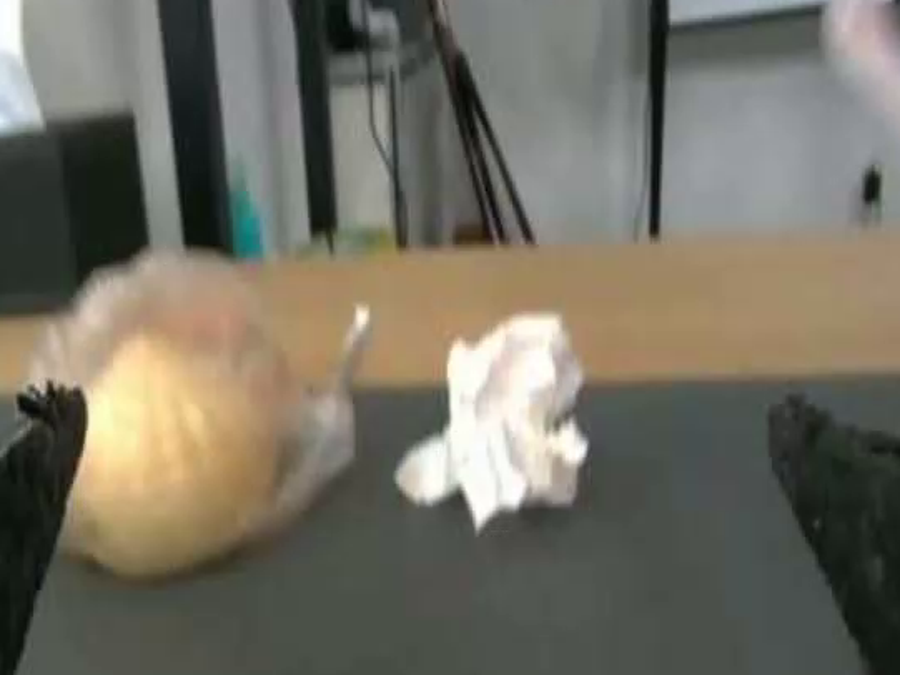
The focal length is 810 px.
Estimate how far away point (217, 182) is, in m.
0.80
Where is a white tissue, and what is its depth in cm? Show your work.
Location: (511, 448)
Opposite edges: (449, 393), (586, 453)
Span in pixels = sqrt((586 - 449)**2 + (453 - 393)**2) = 150 px
Real span ~ 5.2 cm
Depth = focal length * real span / span in pixels = 810 * 5.2 / 150 = 28.1 cm
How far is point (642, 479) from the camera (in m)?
0.32
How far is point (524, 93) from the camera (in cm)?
265.5
